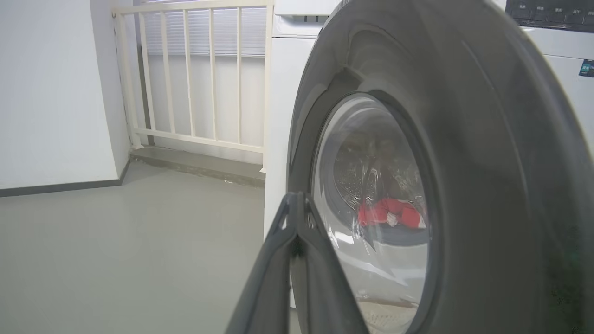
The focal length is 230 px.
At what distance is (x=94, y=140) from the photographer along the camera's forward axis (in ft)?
3.873

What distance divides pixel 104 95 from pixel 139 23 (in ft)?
1.485

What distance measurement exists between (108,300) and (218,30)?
1.181 meters

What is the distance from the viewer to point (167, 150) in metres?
1.519

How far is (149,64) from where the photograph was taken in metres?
1.304

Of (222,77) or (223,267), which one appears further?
(222,77)

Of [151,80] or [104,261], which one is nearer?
[104,261]

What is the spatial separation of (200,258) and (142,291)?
0.636ft

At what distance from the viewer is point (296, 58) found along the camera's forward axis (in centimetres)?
44.0

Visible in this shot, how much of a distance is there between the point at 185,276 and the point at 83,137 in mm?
1016

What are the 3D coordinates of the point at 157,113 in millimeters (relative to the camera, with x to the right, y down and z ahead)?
(-879, -305, 1410)

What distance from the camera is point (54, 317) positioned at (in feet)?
1.847

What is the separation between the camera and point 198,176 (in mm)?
1445

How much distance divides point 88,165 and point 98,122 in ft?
0.814

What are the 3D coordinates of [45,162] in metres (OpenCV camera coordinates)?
(-1.318, -0.001, 1.113)

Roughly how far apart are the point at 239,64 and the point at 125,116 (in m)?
0.847

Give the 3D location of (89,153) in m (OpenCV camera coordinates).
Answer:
(-1.127, -0.049, 1.187)

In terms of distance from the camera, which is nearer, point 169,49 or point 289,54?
point 289,54

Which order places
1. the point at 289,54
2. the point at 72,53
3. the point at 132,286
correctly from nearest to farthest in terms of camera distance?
1. the point at 289,54
2. the point at 132,286
3. the point at 72,53

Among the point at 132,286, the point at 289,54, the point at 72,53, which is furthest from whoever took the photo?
the point at 72,53

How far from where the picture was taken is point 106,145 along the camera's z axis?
47.68 inches

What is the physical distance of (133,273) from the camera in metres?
0.733

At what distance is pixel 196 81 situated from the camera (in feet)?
4.118
